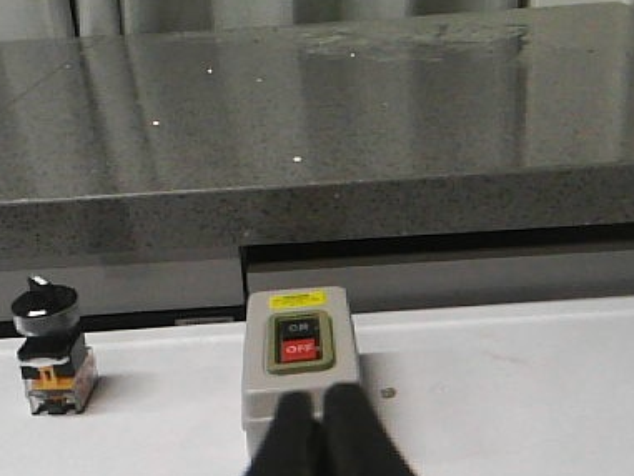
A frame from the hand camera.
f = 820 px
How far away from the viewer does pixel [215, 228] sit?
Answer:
20.0in.
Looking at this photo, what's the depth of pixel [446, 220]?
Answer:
19.9in.
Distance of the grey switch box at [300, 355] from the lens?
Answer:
15.8in.
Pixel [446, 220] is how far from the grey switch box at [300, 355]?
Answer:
6.0in.
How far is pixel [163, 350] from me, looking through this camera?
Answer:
20.3in.
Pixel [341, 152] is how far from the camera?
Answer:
21.9in.
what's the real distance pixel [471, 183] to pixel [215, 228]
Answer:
6.3in.
